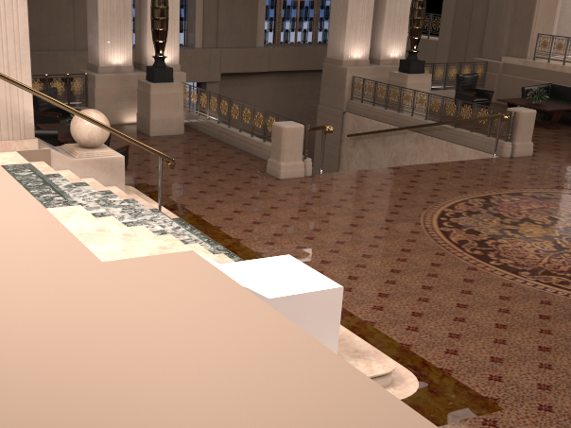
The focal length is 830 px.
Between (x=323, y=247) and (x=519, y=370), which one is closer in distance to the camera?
(x=519, y=370)

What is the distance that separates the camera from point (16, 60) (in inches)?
375

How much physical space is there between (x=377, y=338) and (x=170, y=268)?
90.1 inches

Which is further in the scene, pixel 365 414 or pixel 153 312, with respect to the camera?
pixel 153 312

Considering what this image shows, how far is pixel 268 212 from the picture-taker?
37.2 ft

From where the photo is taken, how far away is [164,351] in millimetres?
4853

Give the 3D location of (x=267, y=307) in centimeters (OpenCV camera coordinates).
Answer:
(-12, 63, 561)

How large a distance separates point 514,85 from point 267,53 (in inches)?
304

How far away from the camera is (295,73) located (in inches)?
1071

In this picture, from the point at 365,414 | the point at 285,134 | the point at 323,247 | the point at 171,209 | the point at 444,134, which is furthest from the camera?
the point at 444,134

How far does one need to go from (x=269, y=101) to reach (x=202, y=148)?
12247 millimetres

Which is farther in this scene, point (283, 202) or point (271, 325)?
point (283, 202)

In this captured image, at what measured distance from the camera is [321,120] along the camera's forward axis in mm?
20288

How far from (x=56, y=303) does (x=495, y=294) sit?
5.05 m

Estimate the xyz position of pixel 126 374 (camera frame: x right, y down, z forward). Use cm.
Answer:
(-89, 89, 454)

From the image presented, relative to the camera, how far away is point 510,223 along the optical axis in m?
11.5

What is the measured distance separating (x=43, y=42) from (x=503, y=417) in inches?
753

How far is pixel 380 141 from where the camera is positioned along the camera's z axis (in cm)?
1854

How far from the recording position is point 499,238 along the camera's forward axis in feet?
35.4

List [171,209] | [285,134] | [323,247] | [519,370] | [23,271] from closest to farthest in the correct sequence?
1. [23,271]
2. [519,370]
3. [323,247]
4. [171,209]
5. [285,134]

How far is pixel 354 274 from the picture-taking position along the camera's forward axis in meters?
9.18

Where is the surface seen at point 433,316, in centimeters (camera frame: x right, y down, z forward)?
(143, 100, 817)

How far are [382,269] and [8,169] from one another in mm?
4237
